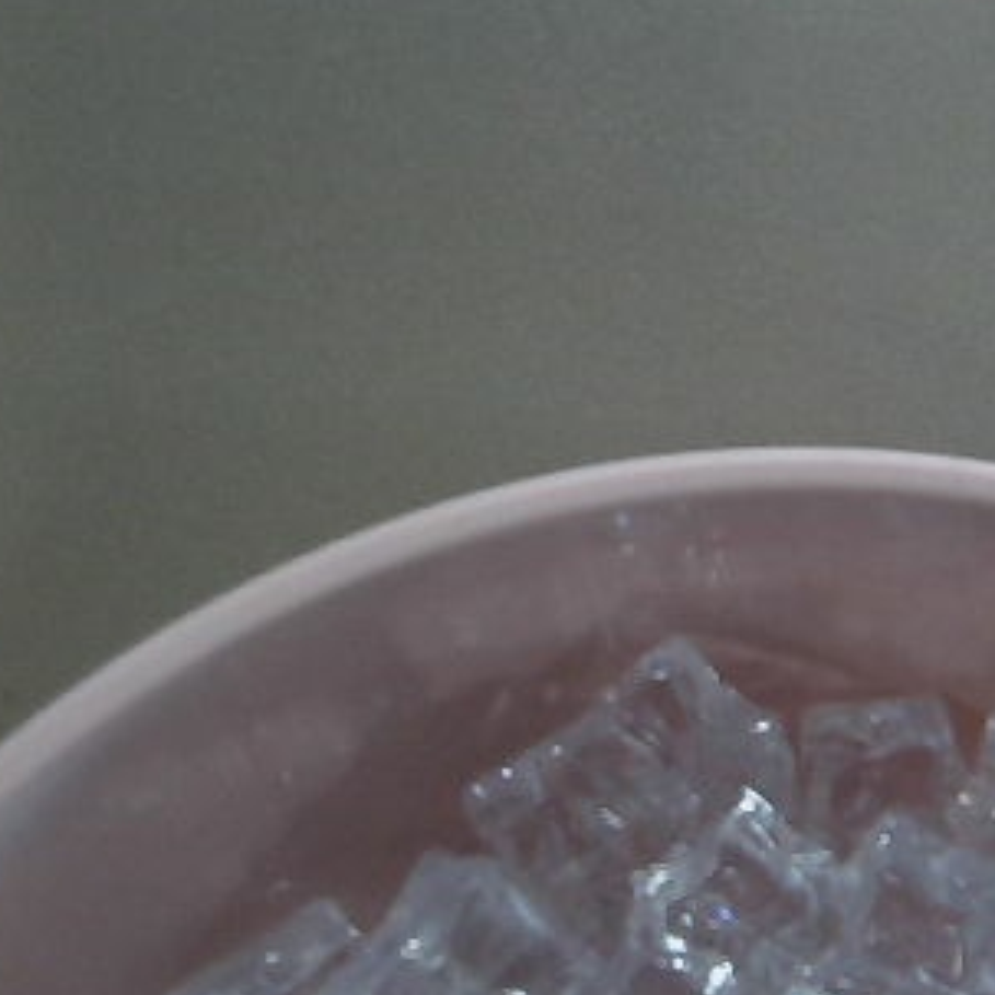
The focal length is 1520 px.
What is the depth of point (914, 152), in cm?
23.3
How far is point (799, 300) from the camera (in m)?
0.230
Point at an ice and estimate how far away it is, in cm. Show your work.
Location: (878, 760)
Endpoints: (802, 781), (962, 765)
Size in pixels = sqrt((962 - 802)**2 + (781 - 765)**2) = 161 px
Actual size ~ 1.9 cm
Depth = focal length * actual size / size in pixels = 1520 * 1.9 / 161 = 17.9 cm
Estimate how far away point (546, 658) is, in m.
0.166
